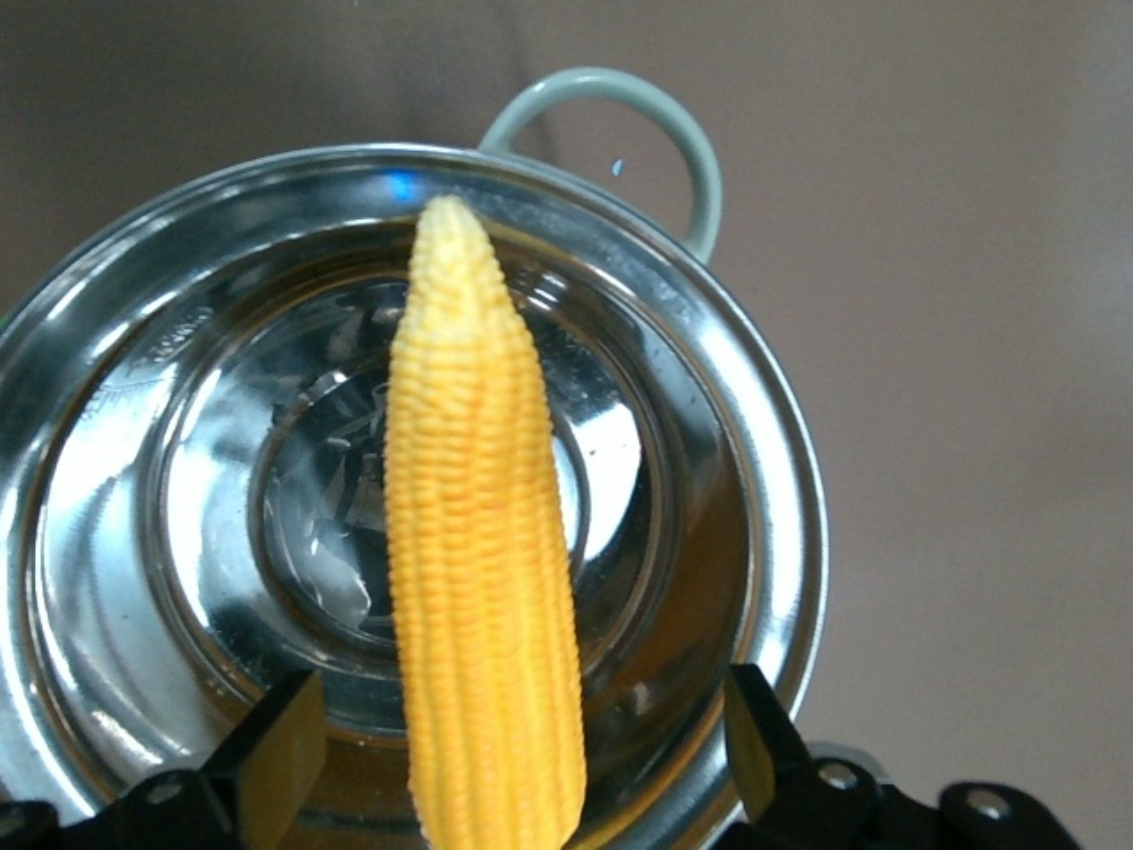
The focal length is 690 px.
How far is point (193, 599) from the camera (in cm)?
23.4
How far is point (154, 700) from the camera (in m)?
0.206
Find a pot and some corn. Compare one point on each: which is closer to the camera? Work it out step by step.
Pot: pixel (195, 372), depth: about 21.2 cm
Corn: pixel (473, 521), depth: about 16.7 cm
Compare the depths: 16.7 < 21.2
Answer: corn
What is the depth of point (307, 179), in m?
0.166
